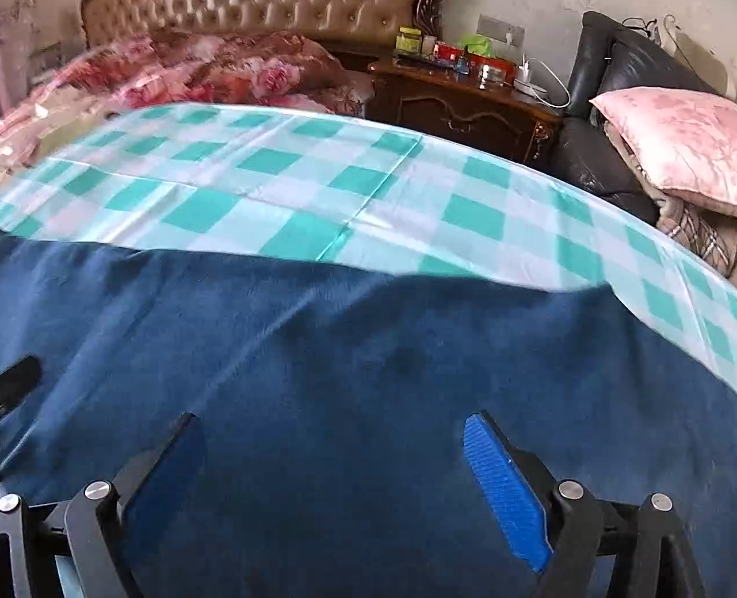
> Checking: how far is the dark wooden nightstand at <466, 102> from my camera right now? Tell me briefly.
Roughly 88.4 cm.
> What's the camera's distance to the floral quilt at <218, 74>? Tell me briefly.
Depth: 73.4 cm.
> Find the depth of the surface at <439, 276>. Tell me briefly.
Close to 22.6 cm.
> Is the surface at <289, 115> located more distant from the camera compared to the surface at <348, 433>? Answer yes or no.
yes
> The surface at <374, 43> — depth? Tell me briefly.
112.0 cm or so.
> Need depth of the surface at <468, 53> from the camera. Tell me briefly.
Approximately 94.1 cm.
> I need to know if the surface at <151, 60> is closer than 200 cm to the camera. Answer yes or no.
yes
